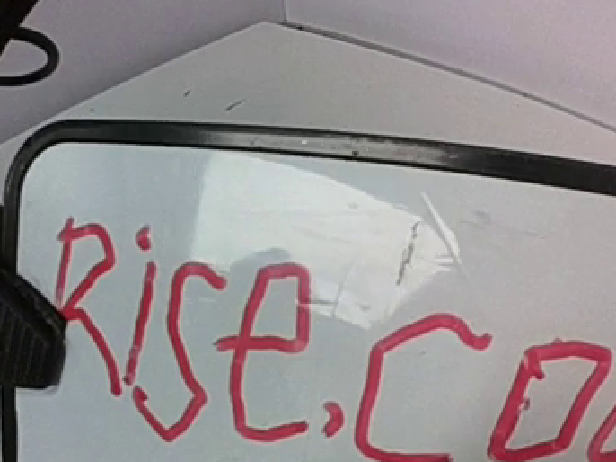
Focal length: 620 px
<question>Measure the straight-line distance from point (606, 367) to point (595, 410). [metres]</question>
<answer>0.009 metres</answer>
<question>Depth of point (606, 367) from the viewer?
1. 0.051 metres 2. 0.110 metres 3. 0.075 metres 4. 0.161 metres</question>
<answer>2. 0.110 metres</answer>
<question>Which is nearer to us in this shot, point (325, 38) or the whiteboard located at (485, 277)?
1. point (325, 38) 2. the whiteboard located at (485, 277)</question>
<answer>2. the whiteboard located at (485, 277)</answer>
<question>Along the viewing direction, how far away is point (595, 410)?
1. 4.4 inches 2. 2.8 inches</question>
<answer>1. 4.4 inches</answer>
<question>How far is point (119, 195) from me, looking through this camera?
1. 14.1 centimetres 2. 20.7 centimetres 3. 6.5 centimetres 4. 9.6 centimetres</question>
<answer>1. 14.1 centimetres</answer>
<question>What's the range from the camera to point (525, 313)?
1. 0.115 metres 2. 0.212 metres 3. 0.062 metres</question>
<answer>1. 0.115 metres</answer>
